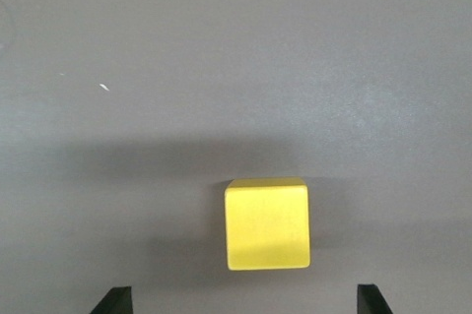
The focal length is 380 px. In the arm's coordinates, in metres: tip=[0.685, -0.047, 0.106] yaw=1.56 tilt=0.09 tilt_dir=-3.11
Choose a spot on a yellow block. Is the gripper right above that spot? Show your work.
Yellow block: at (268, 224)
Going straight down, the gripper lands at: (251, 251)
Error right in the image ≈ 0.010 m
Error up in the image ≈ 0.016 m
Image right, in the arm's axes = (cos(yaw), sin(yaw)) = (cos(1.56), sin(1.56)) = (0.011, 1.000)
Image up, in the arm's axes = (-sin(yaw), cos(yaw)) = (-1.000, 0.011)
Move = error right × image right + error up × image up = 0.010 × (0.011, 1.000) + 0.016 × (-1.000, 0.011) = (-0.016, 0.010) m
New position = tip + move = (0.685, -0.047) + (-0.016, 0.010) = (0.669, -0.037) m
Distance to move = √((-0.016)² + 0.010²) = 0.019 m
Lined up (within 0.02 m)? 0.019 < 0.02, so yes
